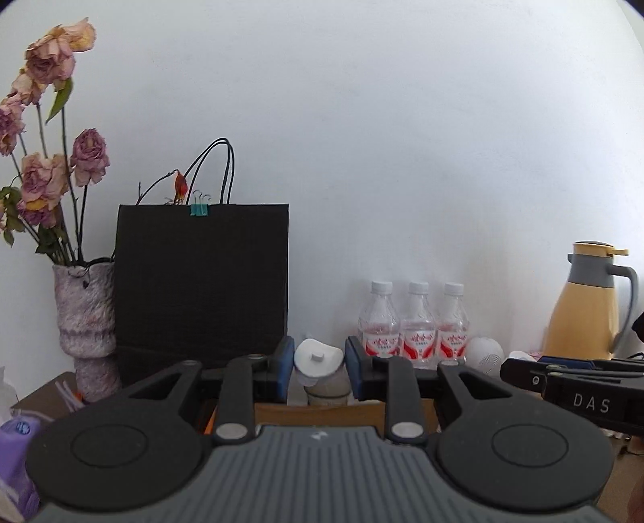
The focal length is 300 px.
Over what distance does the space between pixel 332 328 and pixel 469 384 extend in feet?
1.36

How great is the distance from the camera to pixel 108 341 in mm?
379

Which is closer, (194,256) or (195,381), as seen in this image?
(195,381)

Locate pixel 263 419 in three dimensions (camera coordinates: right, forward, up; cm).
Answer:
(-7.5, 36.1, -19.9)

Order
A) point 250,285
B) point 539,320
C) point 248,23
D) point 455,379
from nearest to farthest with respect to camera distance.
point 455,379
point 250,285
point 248,23
point 539,320

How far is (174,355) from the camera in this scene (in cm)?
36.6

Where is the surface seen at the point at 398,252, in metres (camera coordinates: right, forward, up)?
(0.129, 0.484, 0.029)

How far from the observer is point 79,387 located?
0.37m

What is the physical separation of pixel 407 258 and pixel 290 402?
32.1 centimetres

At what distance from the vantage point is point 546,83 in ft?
1.54

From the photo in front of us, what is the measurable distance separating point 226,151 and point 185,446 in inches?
18.79

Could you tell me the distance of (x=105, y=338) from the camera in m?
0.38

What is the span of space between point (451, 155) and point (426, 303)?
26.6 centimetres

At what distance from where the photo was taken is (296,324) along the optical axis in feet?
1.60

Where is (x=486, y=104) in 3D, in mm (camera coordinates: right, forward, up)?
(331, 468, 330)

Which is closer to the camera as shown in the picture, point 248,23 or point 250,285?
point 250,285

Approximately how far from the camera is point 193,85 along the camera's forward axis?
43.5 centimetres

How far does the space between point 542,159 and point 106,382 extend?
946 mm

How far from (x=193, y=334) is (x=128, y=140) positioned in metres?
0.38

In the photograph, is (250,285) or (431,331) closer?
(250,285)

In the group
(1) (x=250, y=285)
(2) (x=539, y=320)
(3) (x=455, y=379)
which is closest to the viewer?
(3) (x=455, y=379)

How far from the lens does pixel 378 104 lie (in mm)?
459

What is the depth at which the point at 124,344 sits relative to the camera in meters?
0.36
